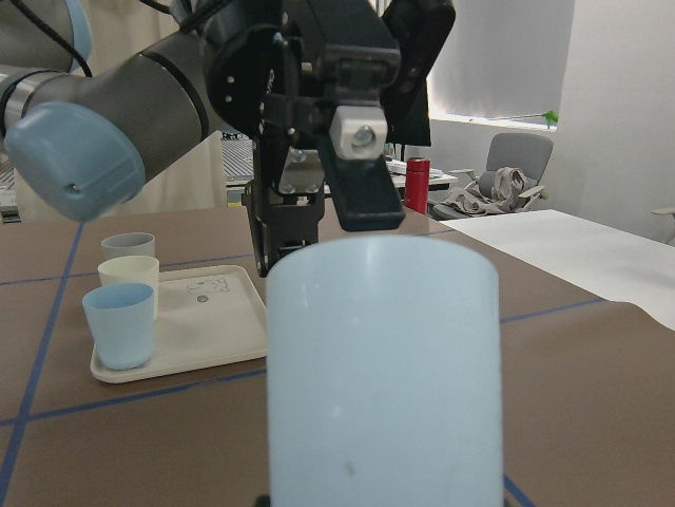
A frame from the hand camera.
<question>What's the biggest dimension of the pale blue cup located at <120, 308> in inches? Roughly is fine.</question>
<answer>4</answer>
<question>Where along the depth axis is the pale blue cup located at <120, 308>, counting from the camera in inches? Roughly is fine.</question>
<answer>21</answer>
